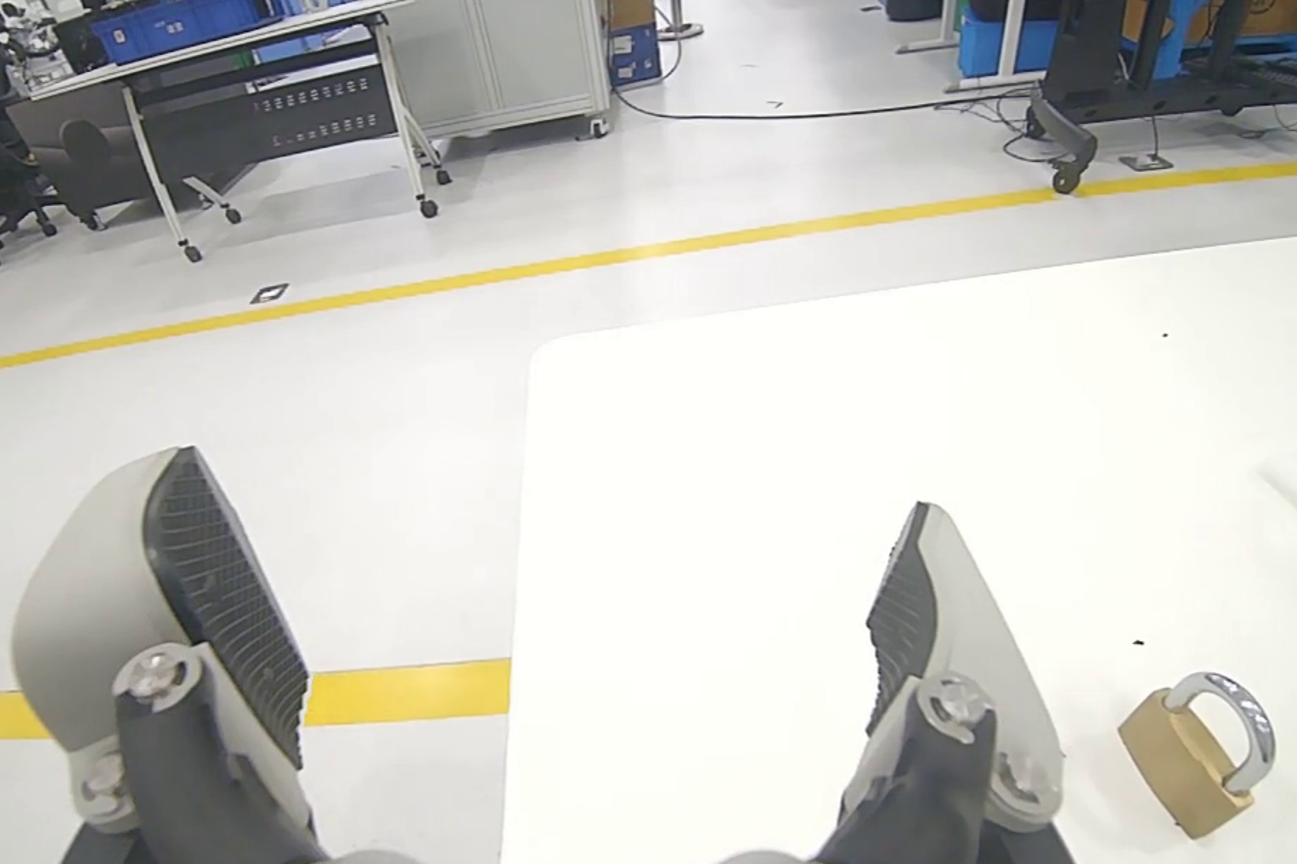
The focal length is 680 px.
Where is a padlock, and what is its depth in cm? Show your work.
Pixel: (1194, 763)
Endpoints: (1166, 688), (1246, 808)
Span in pixels = sqrt((1246 - 1166)^2 + (808 - 688)^2) = 144 px
Actual span: about 4.6 cm
Depth = focal length * actual span / span in pixels = 680 * 4.6 / 144 = 21.7 cm
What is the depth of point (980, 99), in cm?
260.8
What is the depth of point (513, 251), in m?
2.309
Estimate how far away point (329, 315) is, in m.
2.194
